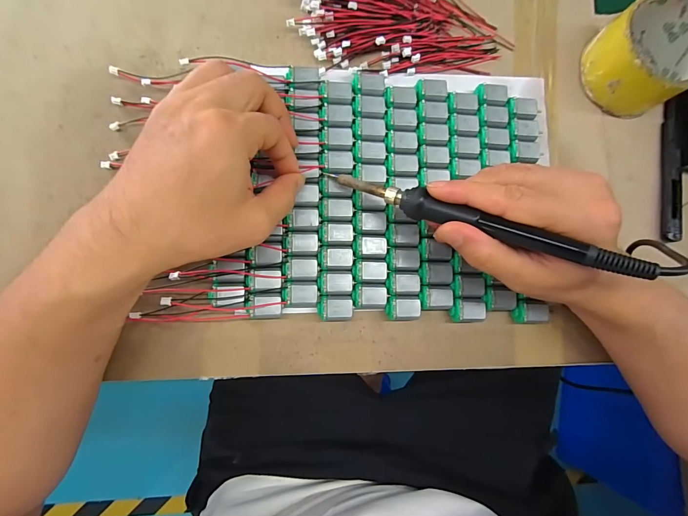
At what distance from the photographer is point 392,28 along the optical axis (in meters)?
0.284

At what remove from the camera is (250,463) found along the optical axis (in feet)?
1.306

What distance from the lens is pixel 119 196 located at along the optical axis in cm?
17.6

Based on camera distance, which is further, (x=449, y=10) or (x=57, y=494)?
(x=57, y=494)

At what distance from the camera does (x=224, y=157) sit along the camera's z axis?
0.172 metres

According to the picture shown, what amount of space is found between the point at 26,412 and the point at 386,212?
0.259 m

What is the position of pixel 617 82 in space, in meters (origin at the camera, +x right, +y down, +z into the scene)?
(0.233, -0.150, 0.287)

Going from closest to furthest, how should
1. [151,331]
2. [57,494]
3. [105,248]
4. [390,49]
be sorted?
[105,248], [151,331], [390,49], [57,494]

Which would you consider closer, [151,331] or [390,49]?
[151,331]

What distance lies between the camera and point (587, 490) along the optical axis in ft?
3.315

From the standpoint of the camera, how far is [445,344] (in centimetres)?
28.0

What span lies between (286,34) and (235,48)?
4.5 cm

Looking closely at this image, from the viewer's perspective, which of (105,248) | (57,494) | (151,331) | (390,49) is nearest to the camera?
(105,248)

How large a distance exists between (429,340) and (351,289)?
0.080 metres

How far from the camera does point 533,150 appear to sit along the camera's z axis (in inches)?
11.27

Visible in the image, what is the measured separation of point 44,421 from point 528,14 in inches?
19.26

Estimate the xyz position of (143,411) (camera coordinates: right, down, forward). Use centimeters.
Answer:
(-25.4, 19.5, 42.4)

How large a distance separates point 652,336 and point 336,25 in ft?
1.102

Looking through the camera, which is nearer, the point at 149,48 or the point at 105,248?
the point at 105,248

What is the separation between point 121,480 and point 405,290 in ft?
1.339

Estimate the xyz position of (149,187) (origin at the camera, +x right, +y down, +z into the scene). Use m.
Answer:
(-0.100, -0.037, 0.173)

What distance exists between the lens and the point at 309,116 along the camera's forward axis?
0.268 m

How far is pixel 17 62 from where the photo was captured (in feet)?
0.853
